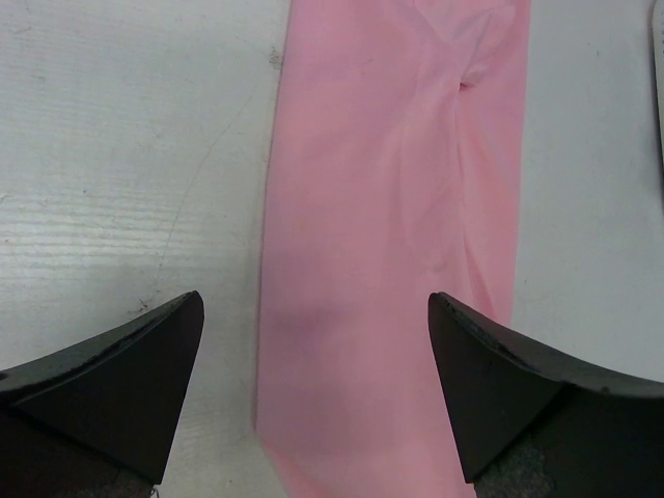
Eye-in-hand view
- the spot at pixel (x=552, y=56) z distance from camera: 38.9 cm.
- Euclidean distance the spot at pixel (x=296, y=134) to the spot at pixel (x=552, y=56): 29.1 cm.
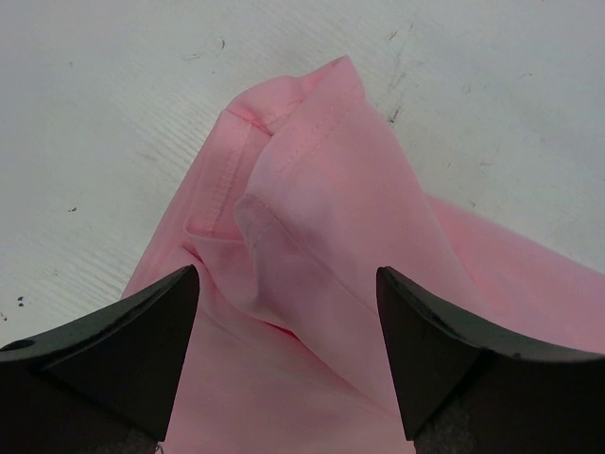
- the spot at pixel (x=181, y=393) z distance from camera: 18.4 cm.
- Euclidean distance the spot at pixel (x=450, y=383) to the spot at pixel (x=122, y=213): 16.5 cm.
